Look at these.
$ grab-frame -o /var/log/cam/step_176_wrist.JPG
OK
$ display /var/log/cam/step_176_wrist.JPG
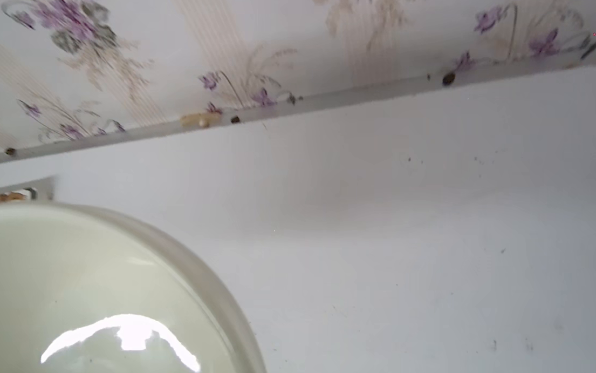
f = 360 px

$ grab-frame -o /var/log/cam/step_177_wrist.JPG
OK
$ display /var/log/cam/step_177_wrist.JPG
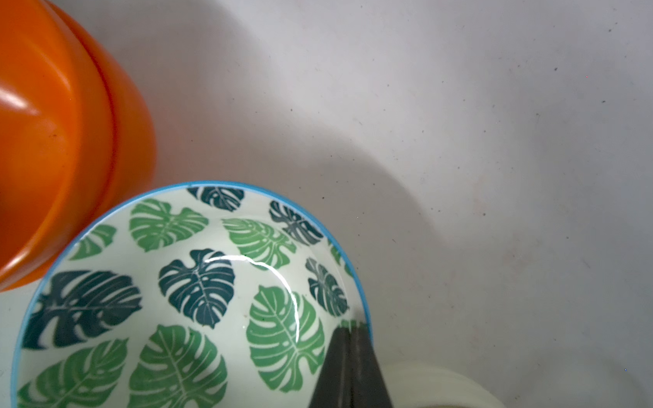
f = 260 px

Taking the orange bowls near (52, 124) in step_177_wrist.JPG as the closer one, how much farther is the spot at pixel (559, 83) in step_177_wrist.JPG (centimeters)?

Behind the orange bowls near (52, 124) in step_177_wrist.JPG, at a greater camera distance, sits the spot at pixel (559, 83) in step_177_wrist.JPG, by 3.1 cm.

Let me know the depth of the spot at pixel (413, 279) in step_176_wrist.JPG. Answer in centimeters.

The camera sees the spot at pixel (413, 279) in step_176_wrist.JPG at a depth of 24.9 cm.

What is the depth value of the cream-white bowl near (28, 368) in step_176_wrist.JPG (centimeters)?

The cream-white bowl near (28, 368) in step_176_wrist.JPG is at a depth of 11.0 cm.

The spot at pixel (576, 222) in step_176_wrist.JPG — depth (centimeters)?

Relative to the camera, the spot at pixel (576, 222) in step_176_wrist.JPG sits at a depth of 24.2 cm.

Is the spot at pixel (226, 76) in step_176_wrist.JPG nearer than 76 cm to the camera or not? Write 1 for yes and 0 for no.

1

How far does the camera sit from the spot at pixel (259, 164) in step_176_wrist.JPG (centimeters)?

Relative to the camera, the spot at pixel (259, 164) in step_176_wrist.JPG sits at a depth of 31.2 cm.

